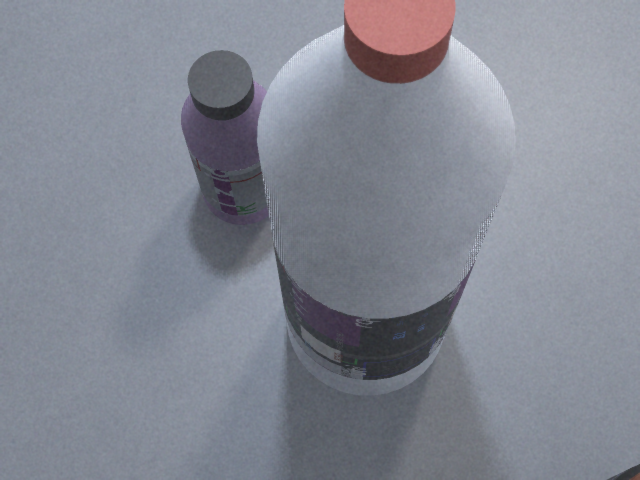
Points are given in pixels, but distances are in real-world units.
d(the spot at (417,360), the spot at (633,474)) - 4.4in
the spot at (538,194) distance from viewpoint - 23.4in
the spot at (250,428) ↔ the bottle at (225,136) distance - 6.3in
